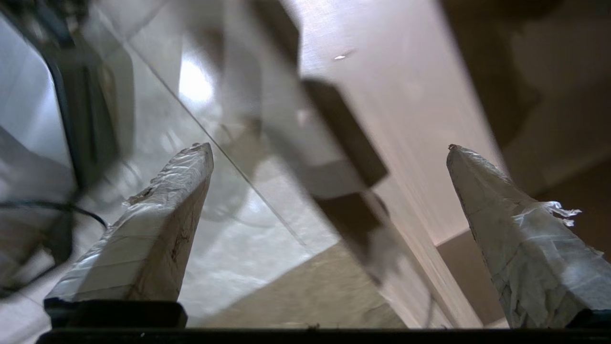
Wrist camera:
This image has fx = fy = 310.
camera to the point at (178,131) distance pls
54.2 centimetres

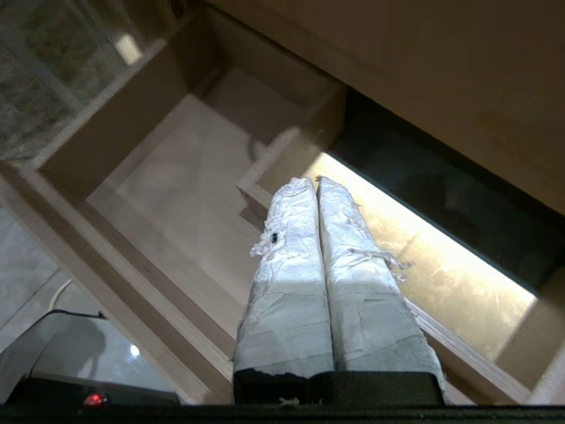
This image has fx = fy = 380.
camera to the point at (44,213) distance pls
44.1 centimetres

